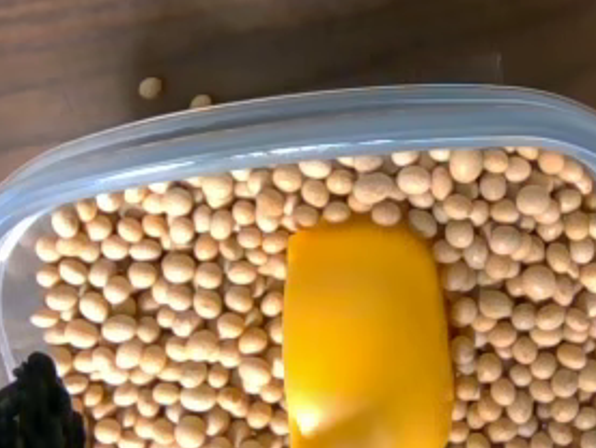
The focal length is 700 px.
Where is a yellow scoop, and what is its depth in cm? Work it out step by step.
Location: (369, 362)
Edge pixels: (286, 383), (449, 380)
Apparent size = √((449 − 286)² + (383 − 380)²) = 163 px
Real size ≈ 3.8 cm
Distance = focal length × real size / apparent size = 700 × 3.8 / 163 = 16.3 cm
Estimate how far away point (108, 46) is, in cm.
20.4
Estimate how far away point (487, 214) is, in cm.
16.0
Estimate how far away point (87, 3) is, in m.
0.201
